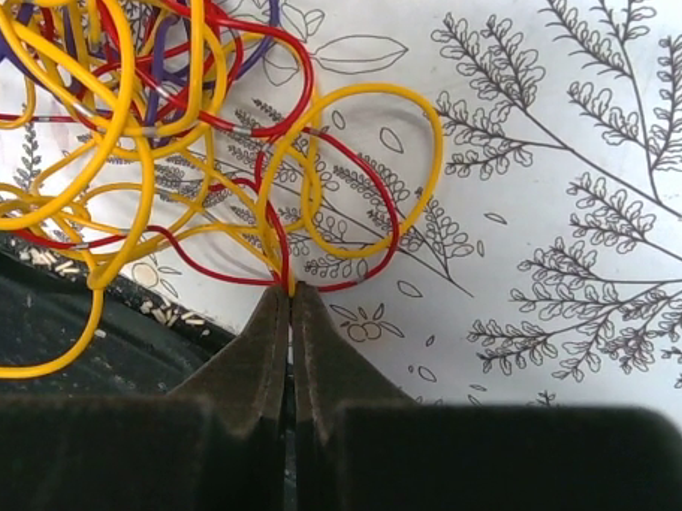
Question: Which is closer to the camera if you compare the surface at 542,475 and the surface at 456,6?
Answer: surface at 542,475

Question: Which one is deeper in the image, the floral table seen at 597,159 or the surface at 88,460?
Answer: floral table seen at 597,159

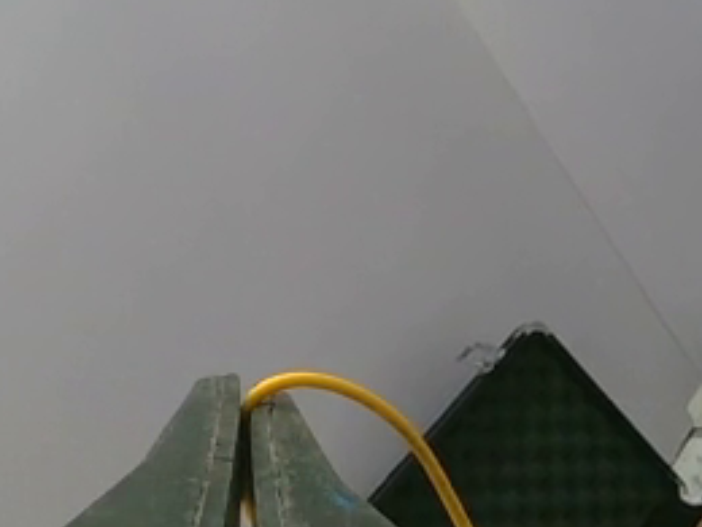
Question: Which is closer to the camera if you compare the surface at 627,236 and the surface at 25,420?
Answer: surface at 25,420

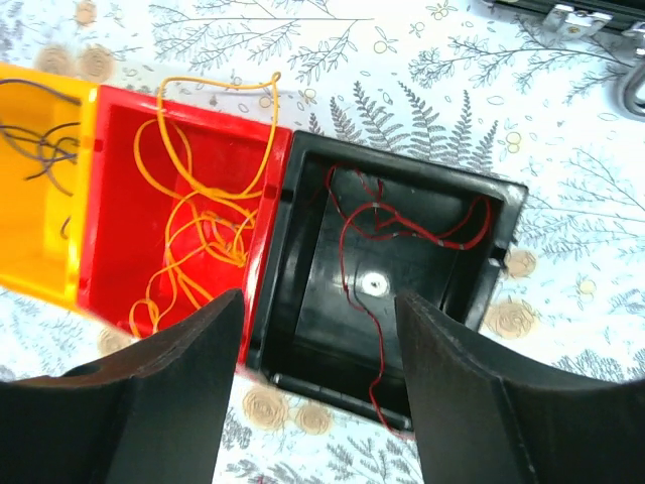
Question: Which is closer to the camera if you compare the surface at 434,150 and the black bin seen at 403,174?
Answer: black bin seen at 403,174

